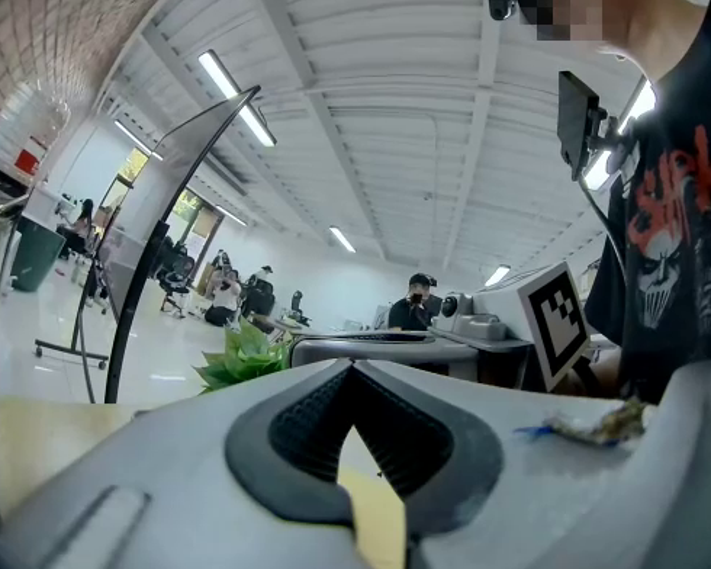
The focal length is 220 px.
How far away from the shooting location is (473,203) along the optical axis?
2472 mm

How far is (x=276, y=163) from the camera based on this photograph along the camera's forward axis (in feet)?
10.526

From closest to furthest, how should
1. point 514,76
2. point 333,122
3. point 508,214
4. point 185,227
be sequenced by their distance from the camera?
1. point 514,76
2. point 333,122
3. point 508,214
4. point 185,227

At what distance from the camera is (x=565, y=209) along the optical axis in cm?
182.6

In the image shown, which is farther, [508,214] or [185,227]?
[185,227]

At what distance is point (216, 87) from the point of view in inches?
73.49

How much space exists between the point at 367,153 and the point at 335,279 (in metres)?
2.647

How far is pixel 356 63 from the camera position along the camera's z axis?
4.199 ft

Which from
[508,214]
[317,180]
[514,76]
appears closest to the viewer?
[514,76]

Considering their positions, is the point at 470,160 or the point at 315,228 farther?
the point at 315,228

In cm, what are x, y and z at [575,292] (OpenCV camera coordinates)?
(16.4, 1.3, 12.1)

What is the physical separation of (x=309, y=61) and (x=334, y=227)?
306.6 cm

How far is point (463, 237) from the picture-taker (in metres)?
3.342

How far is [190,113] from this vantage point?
239.0 centimetres

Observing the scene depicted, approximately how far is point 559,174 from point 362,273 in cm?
362.9

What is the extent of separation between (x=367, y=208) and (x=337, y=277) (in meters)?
1.614

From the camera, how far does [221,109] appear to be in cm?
63.5

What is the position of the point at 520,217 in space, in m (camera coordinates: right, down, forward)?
(2.160, -0.826, 2.319)

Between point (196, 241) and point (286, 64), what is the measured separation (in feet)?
14.491

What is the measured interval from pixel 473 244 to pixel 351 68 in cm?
320.2

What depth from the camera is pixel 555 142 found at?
120.7 centimetres

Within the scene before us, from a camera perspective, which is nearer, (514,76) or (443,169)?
(514,76)

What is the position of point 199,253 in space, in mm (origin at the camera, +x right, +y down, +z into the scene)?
(-3539, -597, 4401)
